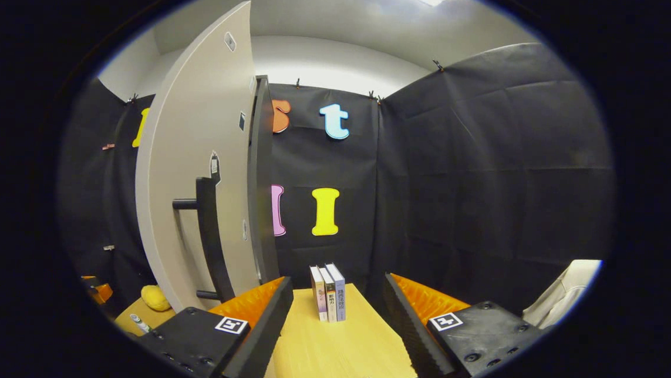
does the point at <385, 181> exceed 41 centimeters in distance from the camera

Yep

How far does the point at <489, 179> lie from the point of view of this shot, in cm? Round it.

46 centimeters

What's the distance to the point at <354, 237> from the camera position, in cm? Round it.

101 centimeters

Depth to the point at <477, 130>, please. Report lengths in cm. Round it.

49 centimeters

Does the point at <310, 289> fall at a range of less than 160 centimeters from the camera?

Yep

